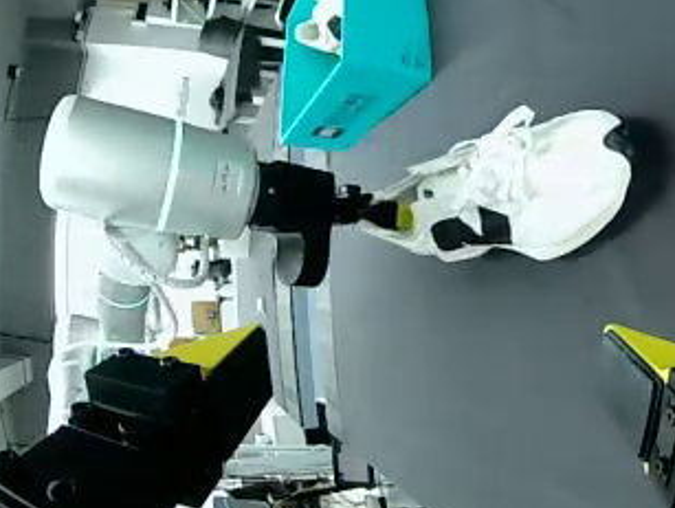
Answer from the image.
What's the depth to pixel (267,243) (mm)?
1793 mm
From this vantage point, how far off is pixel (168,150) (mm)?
354 mm
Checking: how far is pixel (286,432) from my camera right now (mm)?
2768 mm
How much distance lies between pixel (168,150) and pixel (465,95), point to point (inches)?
14 in
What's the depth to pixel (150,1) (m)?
4.51 m
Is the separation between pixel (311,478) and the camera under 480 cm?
yes
